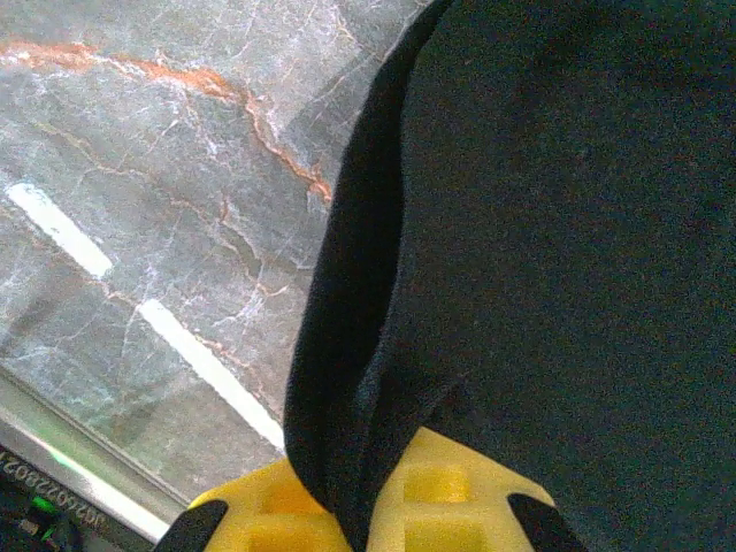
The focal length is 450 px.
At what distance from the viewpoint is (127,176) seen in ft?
0.472

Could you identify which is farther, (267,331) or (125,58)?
(267,331)

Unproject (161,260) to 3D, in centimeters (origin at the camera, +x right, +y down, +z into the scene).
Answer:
(-6.9, -0.6, 15.5)

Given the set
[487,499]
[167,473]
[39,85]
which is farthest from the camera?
[167,473]

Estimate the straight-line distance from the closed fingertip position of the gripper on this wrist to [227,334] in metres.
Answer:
0.093

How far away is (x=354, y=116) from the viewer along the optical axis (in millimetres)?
157

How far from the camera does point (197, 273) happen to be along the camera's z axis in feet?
0.523

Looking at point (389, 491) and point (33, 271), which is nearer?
point (389, 491)

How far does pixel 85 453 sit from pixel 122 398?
27mm

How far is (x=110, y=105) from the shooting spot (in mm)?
137

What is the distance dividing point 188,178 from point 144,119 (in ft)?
0.071

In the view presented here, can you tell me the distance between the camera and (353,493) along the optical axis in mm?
64

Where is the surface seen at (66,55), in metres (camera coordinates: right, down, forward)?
(-0.086, -0.064, 0.130)

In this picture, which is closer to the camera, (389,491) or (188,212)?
(389,491)

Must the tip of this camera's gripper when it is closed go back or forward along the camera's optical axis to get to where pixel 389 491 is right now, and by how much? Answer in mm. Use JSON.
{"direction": "back", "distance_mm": 28}

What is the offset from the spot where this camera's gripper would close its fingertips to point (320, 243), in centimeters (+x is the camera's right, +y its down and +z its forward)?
(-1.7, -4.7, 7.5)

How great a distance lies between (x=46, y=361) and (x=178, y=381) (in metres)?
0.044

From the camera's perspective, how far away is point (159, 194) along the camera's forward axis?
0.486 feet

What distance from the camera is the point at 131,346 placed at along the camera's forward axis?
0.528 ft

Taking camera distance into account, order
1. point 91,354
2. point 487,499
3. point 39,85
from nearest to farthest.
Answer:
1. point 487,499
2. point 39,85
3. point 91,354

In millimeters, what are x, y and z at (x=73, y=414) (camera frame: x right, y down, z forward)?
(-105, 50, 163)

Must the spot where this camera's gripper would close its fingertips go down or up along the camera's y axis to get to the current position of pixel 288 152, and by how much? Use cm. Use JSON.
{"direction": "up", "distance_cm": 7.8}

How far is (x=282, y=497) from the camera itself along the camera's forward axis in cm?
7.1

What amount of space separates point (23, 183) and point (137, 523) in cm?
13.8

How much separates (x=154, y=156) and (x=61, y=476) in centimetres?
12.5

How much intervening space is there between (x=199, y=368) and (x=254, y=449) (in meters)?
0.045

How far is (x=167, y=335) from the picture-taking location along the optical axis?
163 mm
